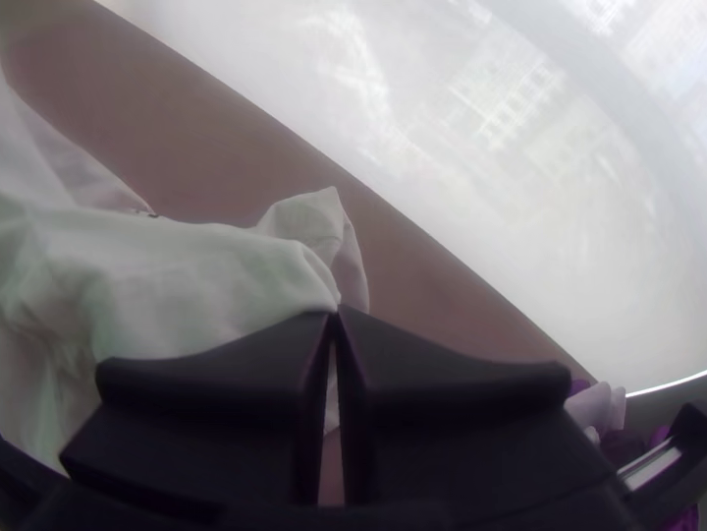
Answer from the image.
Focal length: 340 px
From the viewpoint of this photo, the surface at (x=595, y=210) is 31.4 centimeters away.
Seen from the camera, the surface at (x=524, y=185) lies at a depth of 33.3 centimeters.
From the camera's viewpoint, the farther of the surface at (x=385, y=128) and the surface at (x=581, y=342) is the surface at (x=581, y=342).
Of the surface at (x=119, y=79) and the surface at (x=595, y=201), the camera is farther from the surface at (x=595, y=201).
